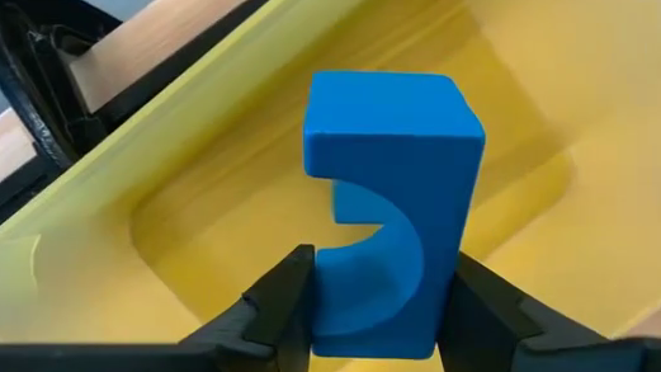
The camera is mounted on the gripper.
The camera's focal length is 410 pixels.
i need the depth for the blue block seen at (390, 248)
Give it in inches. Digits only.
3.9
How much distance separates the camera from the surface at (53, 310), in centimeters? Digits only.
13.2
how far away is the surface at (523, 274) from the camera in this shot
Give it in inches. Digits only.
6.9
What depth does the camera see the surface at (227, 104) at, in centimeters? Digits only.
14.8
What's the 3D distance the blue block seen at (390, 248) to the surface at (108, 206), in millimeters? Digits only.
108
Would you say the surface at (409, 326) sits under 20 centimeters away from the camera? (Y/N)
Y
